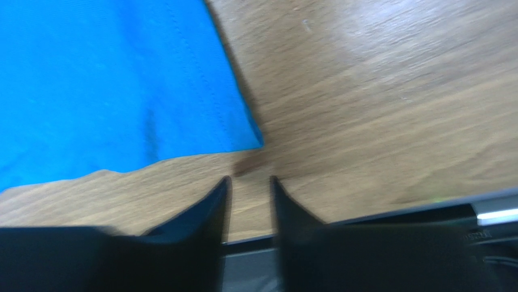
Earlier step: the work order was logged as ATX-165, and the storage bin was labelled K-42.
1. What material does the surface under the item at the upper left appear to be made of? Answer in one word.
Wood
2. sideways move needed to align with the teal-blue t-shirt at pixel <91, 79>?
Left: 7.7 centimetres.
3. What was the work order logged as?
ATX-165
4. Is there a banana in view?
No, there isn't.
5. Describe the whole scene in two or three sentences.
A piece of bright blue fabric lies on a brown wood-grain surface, with one corner pointing toward the middle of the view. Blurry dark gripper fingers reach in from the bottom edge. Beyond the surface's edge at the lower right, there is a dark area with a pale, shiny patch.
